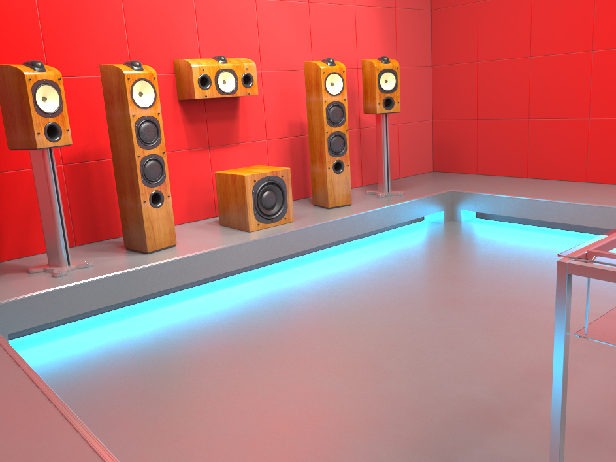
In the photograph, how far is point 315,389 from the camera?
7.07 feet

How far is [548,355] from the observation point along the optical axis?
7.54 feet

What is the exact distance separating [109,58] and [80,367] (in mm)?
1954

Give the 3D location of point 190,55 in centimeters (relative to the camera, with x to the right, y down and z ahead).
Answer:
(-78, -117, 386)

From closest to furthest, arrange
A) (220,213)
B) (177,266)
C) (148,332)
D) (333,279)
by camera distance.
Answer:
(148,332) → (177,266) → (333,279) → (220,213)

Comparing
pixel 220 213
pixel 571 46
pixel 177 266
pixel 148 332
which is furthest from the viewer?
pixel 571 46

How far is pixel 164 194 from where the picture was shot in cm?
329

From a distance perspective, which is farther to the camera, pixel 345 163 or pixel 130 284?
pixel 345 163

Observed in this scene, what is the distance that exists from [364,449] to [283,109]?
3114 mm

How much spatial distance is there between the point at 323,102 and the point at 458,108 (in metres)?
1.88

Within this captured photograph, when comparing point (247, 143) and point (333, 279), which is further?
point (247, 143)

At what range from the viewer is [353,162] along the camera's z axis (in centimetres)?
498

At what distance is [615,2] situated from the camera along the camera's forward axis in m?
4.18

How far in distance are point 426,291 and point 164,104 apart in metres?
2.06

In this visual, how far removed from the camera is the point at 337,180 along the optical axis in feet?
13.7

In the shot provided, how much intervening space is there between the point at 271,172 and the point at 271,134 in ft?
2.63

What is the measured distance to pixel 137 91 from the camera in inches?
123

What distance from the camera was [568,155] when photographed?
466 cm

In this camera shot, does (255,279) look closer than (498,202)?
Yes

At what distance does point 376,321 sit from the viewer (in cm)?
274

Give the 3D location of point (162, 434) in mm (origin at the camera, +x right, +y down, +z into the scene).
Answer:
(-484, 675, 1924)

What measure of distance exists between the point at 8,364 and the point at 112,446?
0.45m

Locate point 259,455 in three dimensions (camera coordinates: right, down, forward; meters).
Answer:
(-0.15, 0.69, 1.78)
